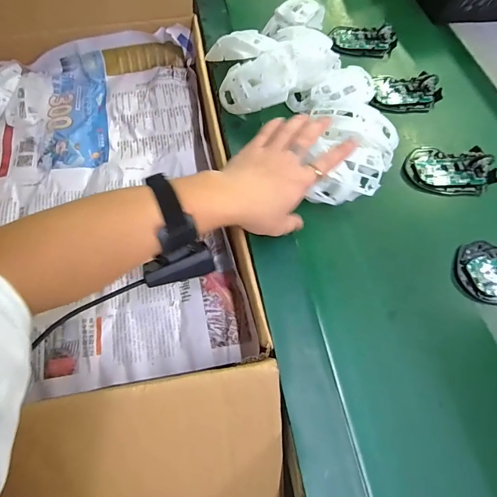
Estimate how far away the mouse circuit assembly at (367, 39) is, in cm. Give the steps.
Edge pixels: (332, 43), (397, 40)
Physical size ≈ 11.2 cm
Size in pixels = √((397 − 332)² + (43 − 40)²) = 65 px
Focal length ≈ 350 px
Distance = focal length × physical size / size in pixels = 350 × 11.2 / 65 = 60.3 cm
